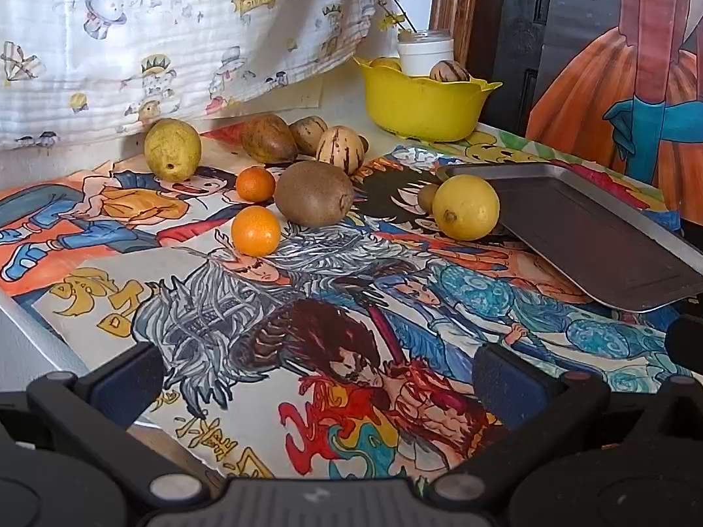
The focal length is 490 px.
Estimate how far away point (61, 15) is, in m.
0.304
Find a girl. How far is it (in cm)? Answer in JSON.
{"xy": [672, 36], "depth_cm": 73.0}
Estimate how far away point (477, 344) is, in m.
0.266
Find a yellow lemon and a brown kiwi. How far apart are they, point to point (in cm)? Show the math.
Yellow lemon: at (465, 206), depth ≈ 37.1 cm
Brown kiwi: at (313, 192), depth ≈ 36.1 cm
Offset in the image plane ≈ 12.0 cm
Depth offset = 37.1 − 36.1 = 1.0 cm
Straight-line distance = √(offset in the image plane² + depth offset²) = √(12.0² + 1.0²) = 12.0 cm
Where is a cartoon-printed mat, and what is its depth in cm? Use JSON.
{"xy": [196, 291], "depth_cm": 26.7}
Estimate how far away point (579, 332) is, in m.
0.276
